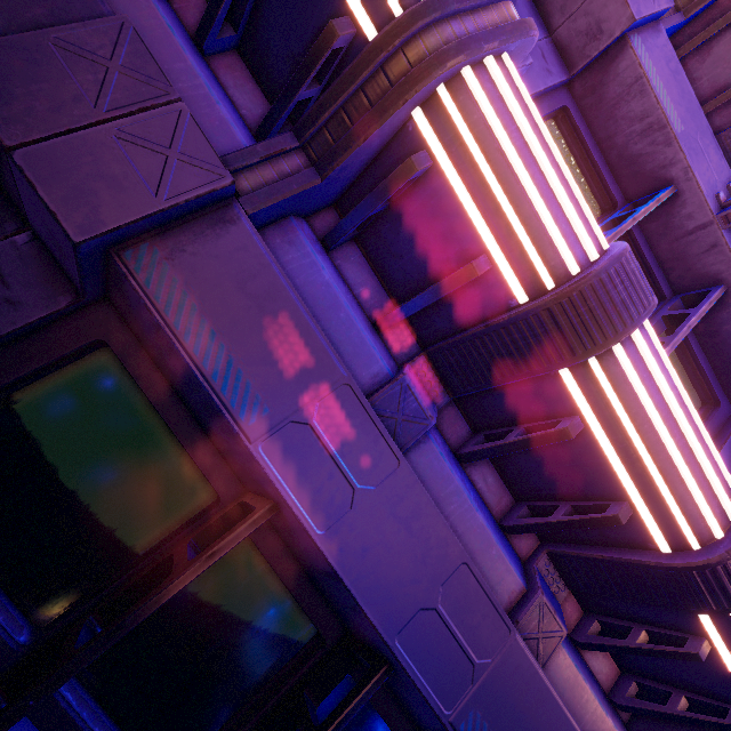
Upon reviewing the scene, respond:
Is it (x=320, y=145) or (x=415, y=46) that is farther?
(x=320, y=145)

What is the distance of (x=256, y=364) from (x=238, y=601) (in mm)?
1617

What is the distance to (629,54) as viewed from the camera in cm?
341

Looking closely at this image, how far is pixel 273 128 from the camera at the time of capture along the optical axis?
7.59ft

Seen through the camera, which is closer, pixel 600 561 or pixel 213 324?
pixel 213 324

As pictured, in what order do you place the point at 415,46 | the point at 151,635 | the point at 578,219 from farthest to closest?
1. the point at 151,635
2. the point at 578,219
3. the point at 415,46

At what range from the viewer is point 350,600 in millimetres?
1964

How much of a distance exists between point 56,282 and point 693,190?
5289mm

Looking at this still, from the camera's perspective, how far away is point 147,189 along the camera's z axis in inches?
64.4

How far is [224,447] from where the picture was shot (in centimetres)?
207

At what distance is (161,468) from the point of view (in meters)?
2.27

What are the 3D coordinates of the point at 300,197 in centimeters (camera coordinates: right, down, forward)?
(-38, -99, 214)

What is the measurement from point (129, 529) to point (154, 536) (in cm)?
15

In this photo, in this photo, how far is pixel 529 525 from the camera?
8.66ft

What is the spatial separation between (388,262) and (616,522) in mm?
2241

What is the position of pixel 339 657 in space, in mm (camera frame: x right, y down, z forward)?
(-162, 1835, 2299)

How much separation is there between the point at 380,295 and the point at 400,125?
104cm

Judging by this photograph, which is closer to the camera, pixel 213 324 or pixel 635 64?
pixel 213 324

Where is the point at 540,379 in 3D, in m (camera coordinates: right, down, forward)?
(1.10, 0.09, 2.29)

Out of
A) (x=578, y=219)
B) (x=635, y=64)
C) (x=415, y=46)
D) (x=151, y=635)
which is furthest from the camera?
(x=635, y=64)

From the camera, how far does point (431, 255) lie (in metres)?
2.33

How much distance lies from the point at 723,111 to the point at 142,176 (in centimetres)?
606

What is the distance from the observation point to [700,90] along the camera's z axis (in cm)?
421
